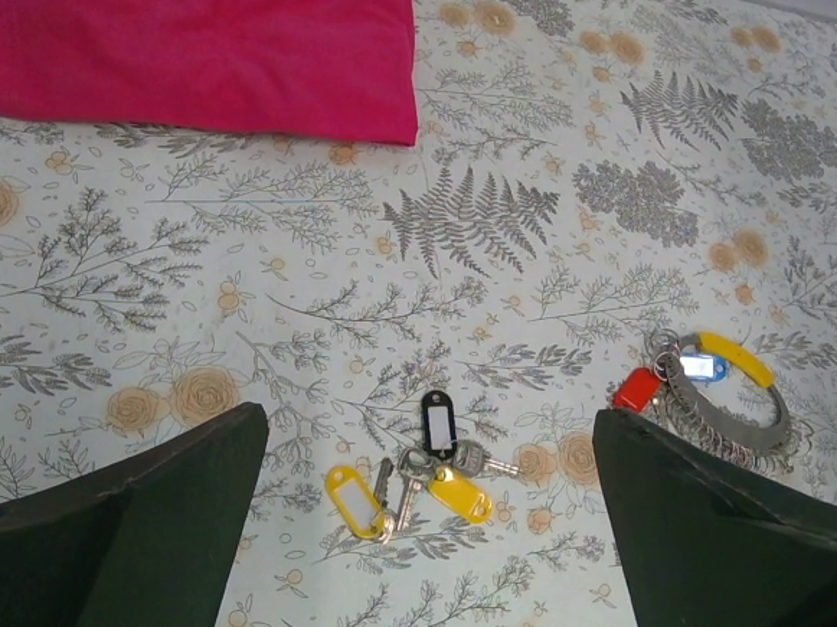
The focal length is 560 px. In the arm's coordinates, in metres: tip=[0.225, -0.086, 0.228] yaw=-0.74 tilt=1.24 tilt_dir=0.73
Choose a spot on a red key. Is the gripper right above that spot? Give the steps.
Red key: pixel (637, 391)
Spot straight below the gripper: (329, 495)
Offset right in the image ≈ 0.230 m
Offset up in the image ≈ 0.084 m
Image right, in the arm's axes = (cos(yaw), sin(yaw)) = (cos(-0.74), sin(-0.74)) = (0.738, -0.674)
Image up, in the arm's axes = (-sin(yaw), cos(yaw)) = (0.674, 0.738)
Move = offset right × image right + offset up × image up = 0.230 × (0.738, -0.674) + 0.084 × (0.674, 0.738) = (0.226, -0.093) m
Target = tip + move = (0.225, -0.086) + (0.226, -0.093) = (0.451, -0.179) m
Distance to move = √(0.226² + (-0.093)²) = 0.244 m
Lined up (within 0.02 m)? 0.244 ≥ 0.02, so no
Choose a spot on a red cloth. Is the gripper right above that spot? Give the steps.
Red cloth: pixel (238, 64)
Spot straight below the gripper: (329, 495)
Offset right in the image ≈ -0.088 m
Offset up in the image ≈ 0.292 m
Image right, in the arm's axes = (cos(yaw), sin(yaw)) = (cos(-0.74), sin(-0.74)) = (0.738, -0.674)
Image up, in the arm's axes = (-sin(yaw), cos(yaw)) = (0.674, 0.738)
Move = offset right × image right + offset up × image up = -0.088 × (0.738, -0.674) + 0.292 × (0.674, 0.738) = (0.132, 0.275) m
Target = tip + move = (0.225, -0.086) + (0.132, 0.275) = (0.357, 0.189) m
Distance to move = √(0.132² + 0.275²) = 0.305 m
Lined up (within 0.02 m)? 0.305 ≥ 0.02, so no
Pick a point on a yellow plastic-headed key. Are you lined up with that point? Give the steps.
Yellow plastic-headed key: pixel (718, 345)
Spot straight below the gripper: (329, 495)
Offset right in the image ≈ 0.315 m
Offset up in the image ≈ 0.131 m
Image right, in the arm's axes = (cos(yaw), sin(yaw)) = (cos(-0.74), sin(-0.74)) = (0.738, -0.674)
Image up, in the arm's axes = (-sin(yaw), cos(yaw)) = (0.674, 0.738)
Move = offset right × image right + offset up × image up = 0.315 × (0.738, -0.674) + 0.131 × (0.674, 0.738) = (0.321, -0.116) m
Target = tip + move = (0.225, -0.086) + (0.321, -0.116) = (0.546, -0.202) m
Distance to move = √(0.321² + (-0.116)²) = 0.341 m
Lined up (within 0.02 m)? 0.341 ≥ 0.02, so no
